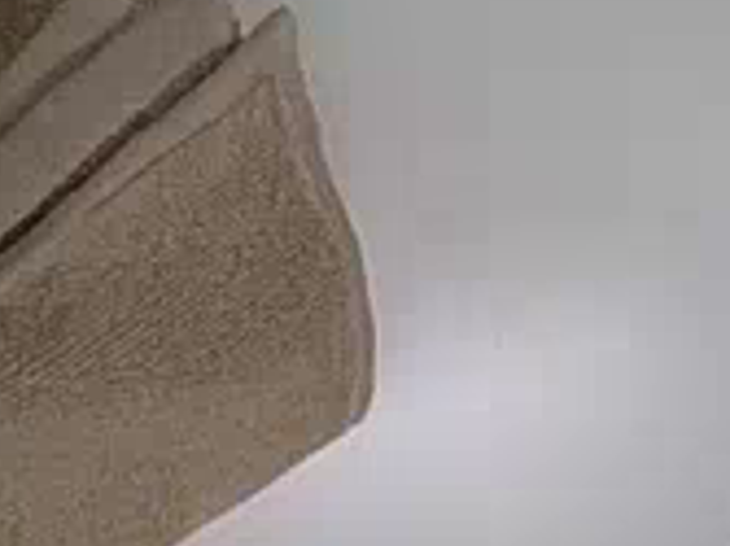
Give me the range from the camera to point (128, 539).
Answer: 0.31 metres
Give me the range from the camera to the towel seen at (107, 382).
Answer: 0.28 metres
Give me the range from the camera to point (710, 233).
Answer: 0.47 metres
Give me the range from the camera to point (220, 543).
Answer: 0.36 metres
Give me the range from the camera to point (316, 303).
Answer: 0.32 metres
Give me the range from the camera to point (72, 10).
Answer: 0.26 metres
